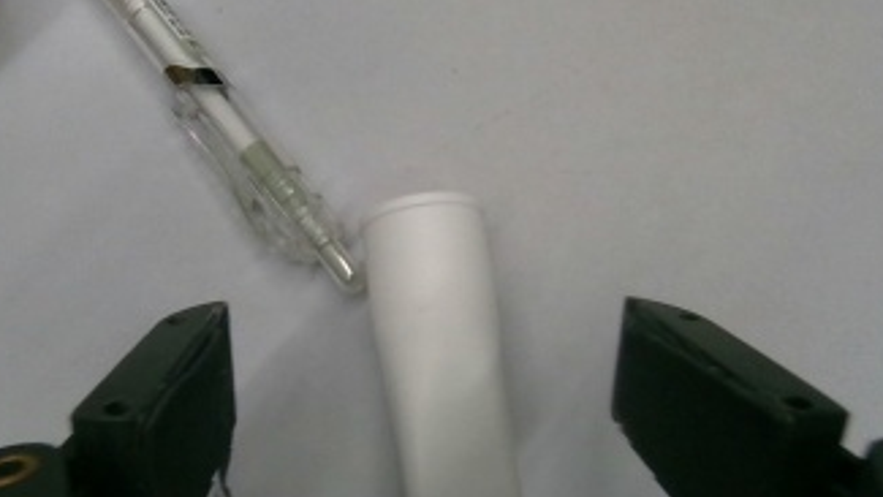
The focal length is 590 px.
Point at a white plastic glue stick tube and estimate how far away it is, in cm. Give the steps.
Location: (430, 264)
Edges: (395, 422), (505, 407)
Apparent size = √((505 − 395)² + (422 − 407)²) = 111 px
Real size ≈ 1.9 cm
Depth = focal length × real size / apparent size = 590 × 1.9 / 111 = 10.1 cm
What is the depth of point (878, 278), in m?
0.12
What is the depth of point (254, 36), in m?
0.14
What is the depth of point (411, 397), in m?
0.10
